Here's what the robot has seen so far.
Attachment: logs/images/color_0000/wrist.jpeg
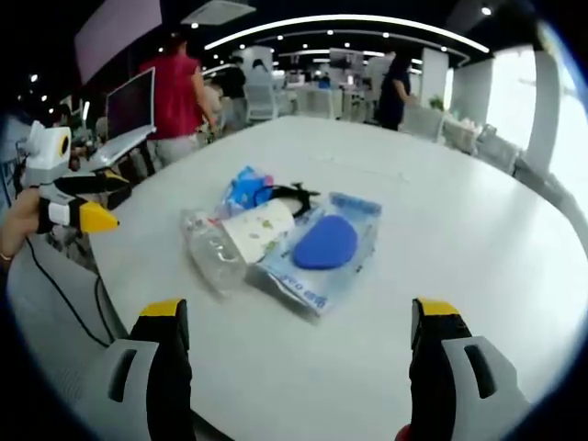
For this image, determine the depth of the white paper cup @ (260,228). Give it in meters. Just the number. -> 0.223
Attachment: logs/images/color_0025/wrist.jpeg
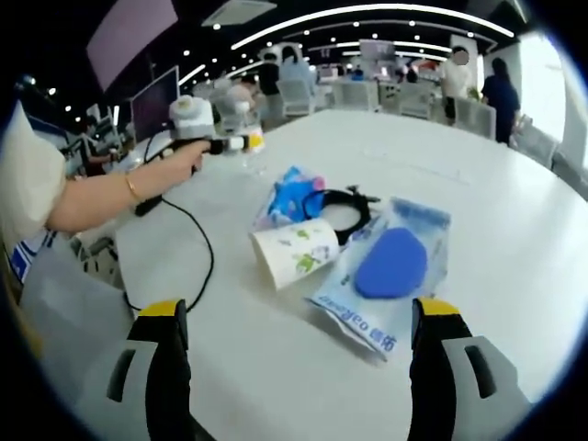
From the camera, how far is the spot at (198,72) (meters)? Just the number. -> 3.514
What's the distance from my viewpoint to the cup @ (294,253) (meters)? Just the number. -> 0.183
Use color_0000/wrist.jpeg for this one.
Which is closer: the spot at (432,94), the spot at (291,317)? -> spot at (291,317)
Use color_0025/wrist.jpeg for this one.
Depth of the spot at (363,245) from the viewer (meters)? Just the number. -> 0.236
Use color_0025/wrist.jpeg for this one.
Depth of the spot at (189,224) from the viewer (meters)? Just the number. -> 0.344
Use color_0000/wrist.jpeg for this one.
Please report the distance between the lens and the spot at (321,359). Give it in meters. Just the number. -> 0.157
